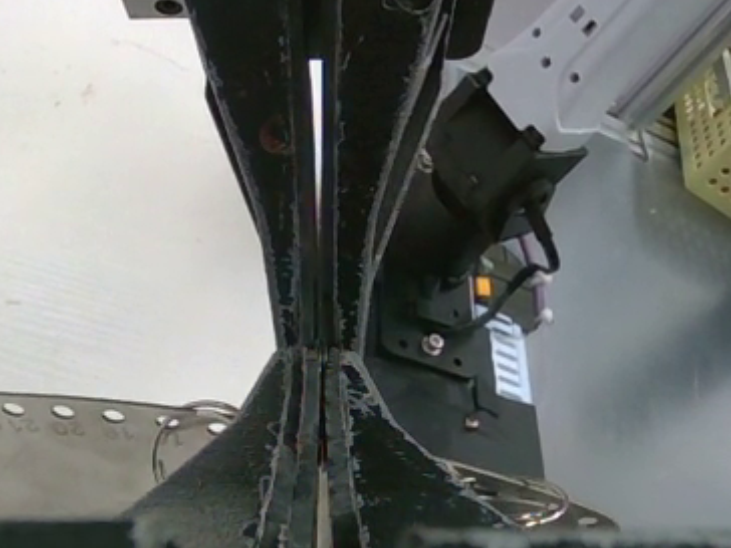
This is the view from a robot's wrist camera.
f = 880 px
estimated depth of pixel (11, 486) ... 38.0 cm
pixel (555, 117) depth estimate ... 52.3 cm
pixel (507, 324) z-depth ... 60.9 cm
pixel (223, 47) distance from lens ... 12.9 cm
pixel (709, 460) distance to camera ... 62.9 cm
dist pixel (33, 19) to pixel (555, 117) ... 34.3 cm
estimated depth of pixel (169, 151) ... 55.3 cm
measured depth of pixel (33, 19) ... 56.5 cm
